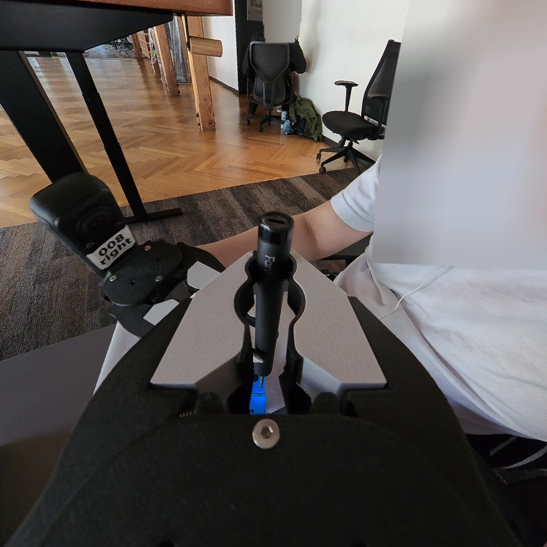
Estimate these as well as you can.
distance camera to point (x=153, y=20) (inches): 15
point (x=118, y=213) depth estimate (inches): 7
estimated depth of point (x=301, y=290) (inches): 4
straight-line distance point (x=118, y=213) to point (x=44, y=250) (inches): 71
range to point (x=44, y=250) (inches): 56
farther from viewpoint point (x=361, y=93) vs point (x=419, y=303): point (x=361, y=93)
